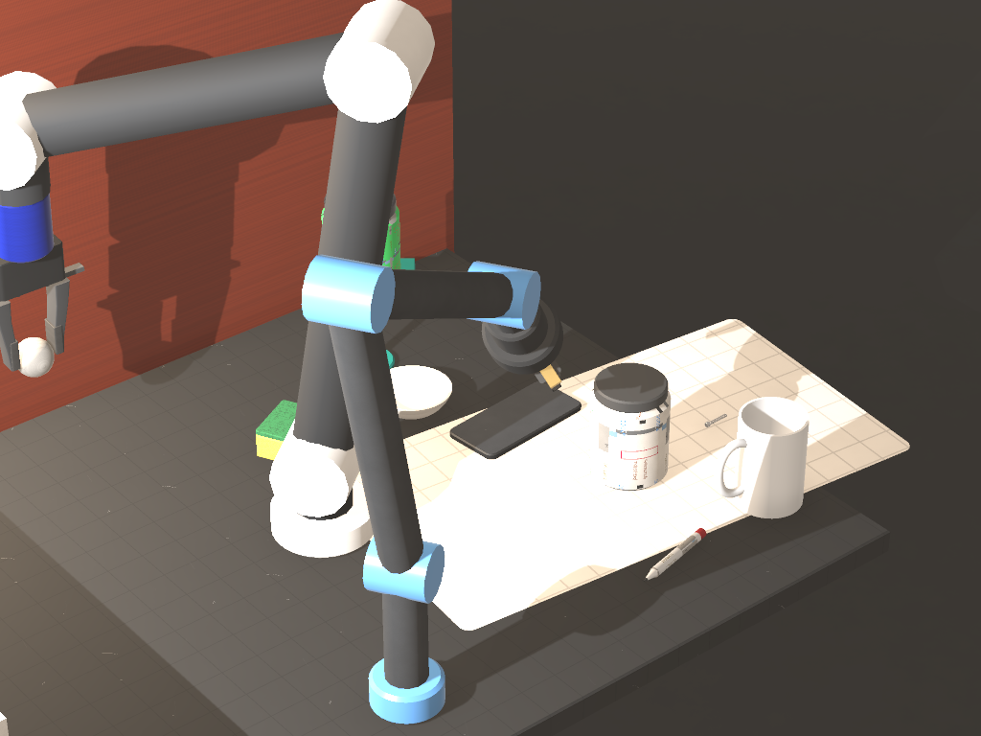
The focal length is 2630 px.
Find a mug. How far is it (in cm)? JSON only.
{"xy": [767, 458], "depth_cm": 282.1}
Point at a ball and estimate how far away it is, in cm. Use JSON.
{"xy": [35, 356], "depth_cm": 278.9}
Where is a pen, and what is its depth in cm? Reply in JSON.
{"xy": [676, 554], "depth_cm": 279.5}
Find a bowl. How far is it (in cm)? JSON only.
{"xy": [420, 390], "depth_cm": 306.3}
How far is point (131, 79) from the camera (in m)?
2.580
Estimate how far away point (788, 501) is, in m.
2.857
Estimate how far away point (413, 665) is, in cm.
256.0
